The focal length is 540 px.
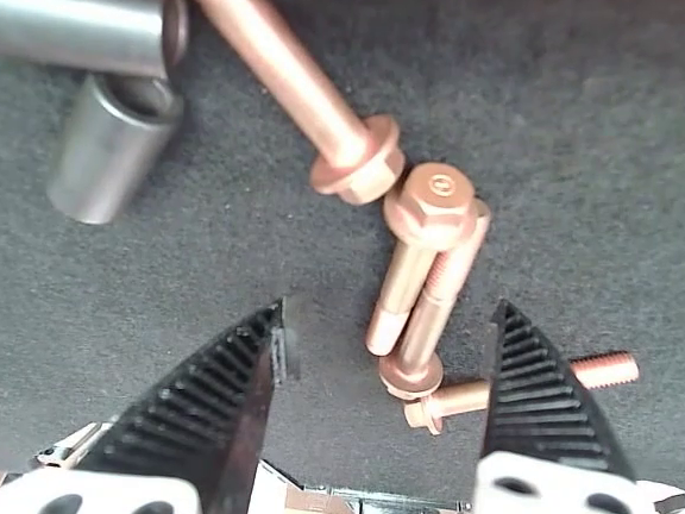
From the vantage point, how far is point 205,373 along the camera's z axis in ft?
0.34

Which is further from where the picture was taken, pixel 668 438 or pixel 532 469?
pixel 668 438

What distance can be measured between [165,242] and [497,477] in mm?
107

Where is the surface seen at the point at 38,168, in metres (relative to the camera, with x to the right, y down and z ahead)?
(-0.076, -0.022, 0.136)

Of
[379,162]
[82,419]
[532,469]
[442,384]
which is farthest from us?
[82,419]

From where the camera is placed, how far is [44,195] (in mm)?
143

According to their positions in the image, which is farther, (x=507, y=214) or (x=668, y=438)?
(x=668, y=438)

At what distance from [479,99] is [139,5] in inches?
2.48

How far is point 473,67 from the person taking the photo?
0.10 m

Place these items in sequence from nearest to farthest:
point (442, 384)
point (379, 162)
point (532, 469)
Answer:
point (532, 469), point (379, 162), point (442, 384)

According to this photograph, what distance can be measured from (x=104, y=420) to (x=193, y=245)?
6.04 inches

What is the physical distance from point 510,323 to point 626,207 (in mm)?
36

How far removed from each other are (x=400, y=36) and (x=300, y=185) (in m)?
0.04

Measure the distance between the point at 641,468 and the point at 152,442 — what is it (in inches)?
8.20

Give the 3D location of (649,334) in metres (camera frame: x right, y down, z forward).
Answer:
(0.086, 0.022, 0.152)

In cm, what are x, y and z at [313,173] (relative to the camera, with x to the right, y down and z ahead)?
(-0.6, -1.8, 11.6)

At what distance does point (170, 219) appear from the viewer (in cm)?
14.2

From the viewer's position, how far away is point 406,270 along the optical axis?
134mm

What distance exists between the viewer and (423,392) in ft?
0.55

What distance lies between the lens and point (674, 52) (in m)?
0.09

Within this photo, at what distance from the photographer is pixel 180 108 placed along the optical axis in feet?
0.36

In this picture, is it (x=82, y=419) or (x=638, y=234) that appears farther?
(x=82, y=419)

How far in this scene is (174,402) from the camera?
0.10 m
